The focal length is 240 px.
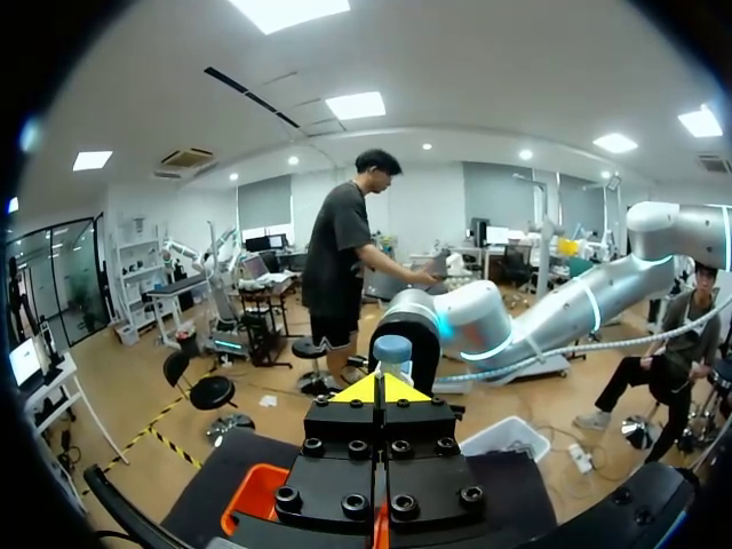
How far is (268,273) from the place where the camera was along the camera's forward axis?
7.479ft

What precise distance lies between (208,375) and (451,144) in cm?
456.6

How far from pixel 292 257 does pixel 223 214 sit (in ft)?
7.648

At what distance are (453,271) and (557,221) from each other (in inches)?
176.05

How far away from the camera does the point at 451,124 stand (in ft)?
8.997

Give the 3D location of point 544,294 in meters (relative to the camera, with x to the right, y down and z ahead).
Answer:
(1.449, 0.069, 1.749)

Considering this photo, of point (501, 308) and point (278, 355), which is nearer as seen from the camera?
point (501, 308)

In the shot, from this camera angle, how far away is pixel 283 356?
224.3 cm

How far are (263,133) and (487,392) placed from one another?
3829mm

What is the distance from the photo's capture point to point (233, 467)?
0.332m

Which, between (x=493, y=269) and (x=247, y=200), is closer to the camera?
(x=493, y=269)

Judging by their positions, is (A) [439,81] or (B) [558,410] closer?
(B) [558,410]

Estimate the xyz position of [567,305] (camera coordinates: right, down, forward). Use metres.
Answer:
(0.296, 0.030, 0.293)

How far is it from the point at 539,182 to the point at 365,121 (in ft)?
7.614

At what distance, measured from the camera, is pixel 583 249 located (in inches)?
104.29

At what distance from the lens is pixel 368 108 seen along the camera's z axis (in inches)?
87.68

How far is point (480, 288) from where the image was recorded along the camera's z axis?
34.3cm

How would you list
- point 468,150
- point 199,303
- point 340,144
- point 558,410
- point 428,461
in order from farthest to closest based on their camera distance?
1. point 199,303
2. point 468,150
3. point 340,144
4. point 558,410
5. point 428,461

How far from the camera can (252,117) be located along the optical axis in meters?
1.986

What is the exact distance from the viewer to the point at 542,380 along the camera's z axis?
5.142 feet

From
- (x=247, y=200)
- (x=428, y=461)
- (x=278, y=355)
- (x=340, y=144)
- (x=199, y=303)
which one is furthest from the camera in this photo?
(x=247, y=200)

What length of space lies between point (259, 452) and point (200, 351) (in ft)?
8.440

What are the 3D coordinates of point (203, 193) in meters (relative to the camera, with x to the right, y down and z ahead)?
(-3.894, -2.067, 4.088)
